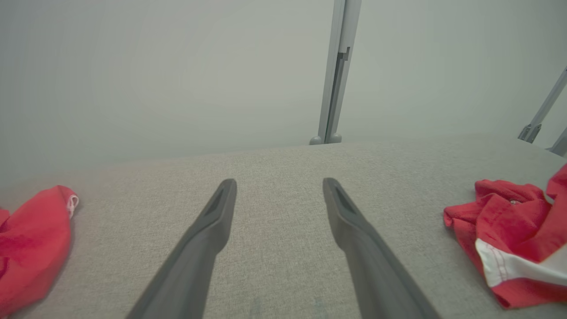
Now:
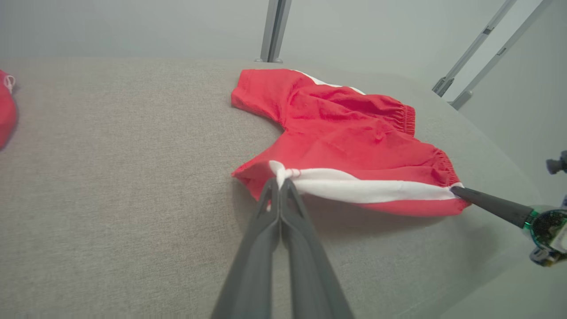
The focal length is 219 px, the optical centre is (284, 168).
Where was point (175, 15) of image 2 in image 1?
[237, 110]
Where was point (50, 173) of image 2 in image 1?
out of view
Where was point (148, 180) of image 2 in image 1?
out of view
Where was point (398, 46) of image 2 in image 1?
[468, 101]
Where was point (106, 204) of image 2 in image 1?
out of view
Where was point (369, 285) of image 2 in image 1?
out of view
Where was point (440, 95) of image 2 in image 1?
[530, 141]
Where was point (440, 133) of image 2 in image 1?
out of view
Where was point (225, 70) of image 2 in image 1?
[294, 161]
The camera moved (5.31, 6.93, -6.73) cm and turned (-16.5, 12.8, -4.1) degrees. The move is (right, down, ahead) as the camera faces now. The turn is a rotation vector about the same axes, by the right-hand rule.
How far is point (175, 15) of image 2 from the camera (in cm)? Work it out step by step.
Same point in image 1: (237, 110)
Lens distortion: small
With the camera's turn undone = (237, 110) rotated by (16.5, -12.8, 4.1) degrees = (179, 20)
Parallax in y = 20 - 15 = 5 px, too small to triangulate
Estimated depth ≈ 56.8 cm
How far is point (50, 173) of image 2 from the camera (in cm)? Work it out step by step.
Same point in image 1: out of view, so can't triangulate
Estimated depth ≈ 20.2 cm
